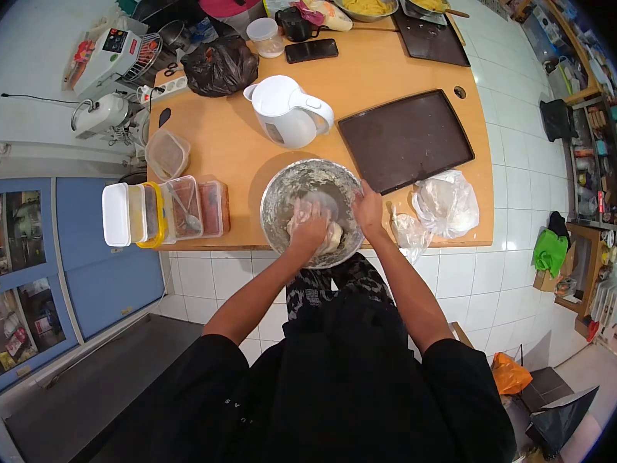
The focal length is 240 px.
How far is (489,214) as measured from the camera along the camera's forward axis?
23.48 inches

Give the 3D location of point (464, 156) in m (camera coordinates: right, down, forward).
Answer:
(0.485, -0.234, 0.590)

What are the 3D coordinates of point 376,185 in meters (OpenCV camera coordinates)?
(0.196, -0.130, 0.653)

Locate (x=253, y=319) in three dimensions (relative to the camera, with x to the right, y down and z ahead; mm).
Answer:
(-102, 165, 415)

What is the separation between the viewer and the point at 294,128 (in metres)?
0.610

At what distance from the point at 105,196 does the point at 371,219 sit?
65.0cm

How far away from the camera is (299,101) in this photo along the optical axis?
429 mm

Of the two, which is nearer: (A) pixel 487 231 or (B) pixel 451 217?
(B) pixel 451 217

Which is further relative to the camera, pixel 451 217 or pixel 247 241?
pixel 247 241

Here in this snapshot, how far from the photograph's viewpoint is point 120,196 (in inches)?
16.68

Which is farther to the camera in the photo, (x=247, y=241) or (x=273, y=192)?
(x=247, y=241)

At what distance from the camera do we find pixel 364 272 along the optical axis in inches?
37.31

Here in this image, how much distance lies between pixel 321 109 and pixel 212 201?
408 millimetres

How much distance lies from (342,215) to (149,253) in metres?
1.339

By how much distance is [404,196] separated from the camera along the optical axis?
0.628 metres

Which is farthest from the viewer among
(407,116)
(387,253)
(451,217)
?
(407,116)

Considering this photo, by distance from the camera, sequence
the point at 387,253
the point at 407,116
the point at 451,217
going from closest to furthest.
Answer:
the point at 387,253 → the point at 451,217 → the point at 407,116

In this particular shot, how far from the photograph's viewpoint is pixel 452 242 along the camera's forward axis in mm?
629

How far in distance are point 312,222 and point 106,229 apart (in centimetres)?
52.7

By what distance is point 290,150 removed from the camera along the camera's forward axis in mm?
662

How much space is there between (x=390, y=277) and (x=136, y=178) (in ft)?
4.237

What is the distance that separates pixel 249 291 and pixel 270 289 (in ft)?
0.138

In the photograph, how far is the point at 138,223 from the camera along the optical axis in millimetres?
494
